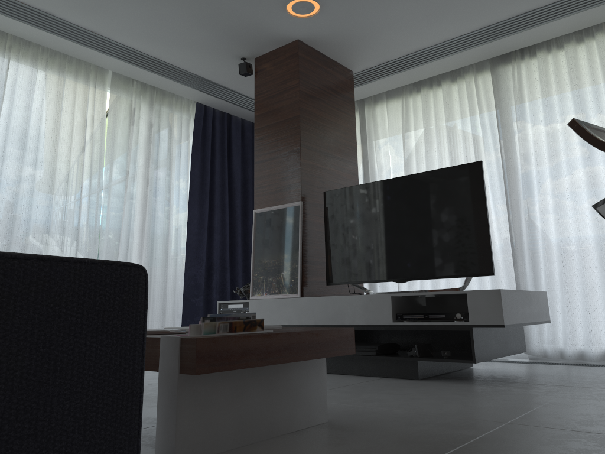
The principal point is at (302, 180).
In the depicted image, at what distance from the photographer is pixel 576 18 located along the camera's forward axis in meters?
4.01

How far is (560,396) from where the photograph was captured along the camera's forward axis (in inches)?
95.2

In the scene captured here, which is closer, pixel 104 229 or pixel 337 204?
pixel 337 204

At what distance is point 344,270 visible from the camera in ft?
12.2

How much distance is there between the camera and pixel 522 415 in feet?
6.61

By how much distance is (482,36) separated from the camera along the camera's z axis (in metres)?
4.25

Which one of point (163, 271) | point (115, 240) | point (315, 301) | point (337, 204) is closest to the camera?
point (315, 301)

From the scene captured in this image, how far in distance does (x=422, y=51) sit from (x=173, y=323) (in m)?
3.32

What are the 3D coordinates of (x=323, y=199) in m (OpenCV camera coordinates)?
(0.17, 0.15, 4.13)

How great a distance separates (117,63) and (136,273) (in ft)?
13.4

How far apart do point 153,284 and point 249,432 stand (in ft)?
10.9

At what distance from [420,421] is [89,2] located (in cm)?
337

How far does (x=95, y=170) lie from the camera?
450cm

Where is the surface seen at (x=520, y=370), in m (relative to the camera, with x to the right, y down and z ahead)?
(1.44, 1.25, 3.43)

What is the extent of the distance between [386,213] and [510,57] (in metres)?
2.09

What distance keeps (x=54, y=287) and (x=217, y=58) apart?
3.93 metres

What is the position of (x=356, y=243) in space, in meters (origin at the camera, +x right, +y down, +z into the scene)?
(0.38, 0.45, 3.71)

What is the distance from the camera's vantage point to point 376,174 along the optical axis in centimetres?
534

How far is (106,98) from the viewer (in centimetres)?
471

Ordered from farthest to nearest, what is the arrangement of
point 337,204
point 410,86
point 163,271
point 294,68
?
point 410,86, point 163,271, point 294,68, point 337,204

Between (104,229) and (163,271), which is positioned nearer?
(104,229)

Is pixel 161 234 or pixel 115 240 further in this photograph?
pixel 161 234

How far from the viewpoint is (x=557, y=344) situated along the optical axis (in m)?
3.98
